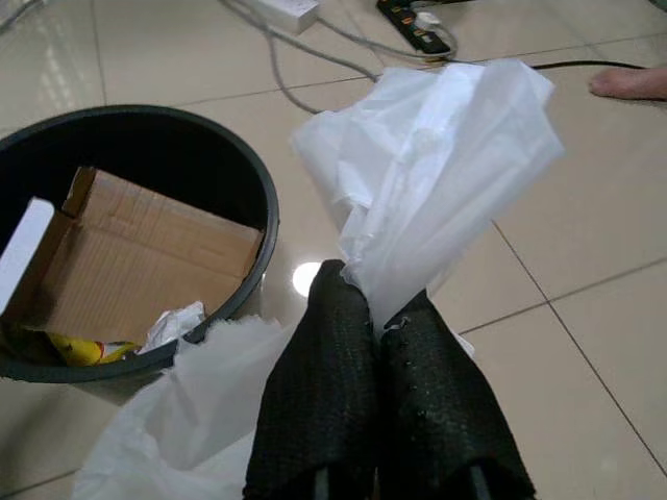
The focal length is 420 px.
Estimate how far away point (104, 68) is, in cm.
82.0
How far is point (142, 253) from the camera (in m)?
0.408
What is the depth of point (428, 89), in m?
0.094
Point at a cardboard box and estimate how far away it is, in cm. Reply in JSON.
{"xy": [94, 268], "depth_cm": 39.2}
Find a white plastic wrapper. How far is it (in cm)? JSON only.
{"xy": [415, 166], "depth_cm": 8.6}
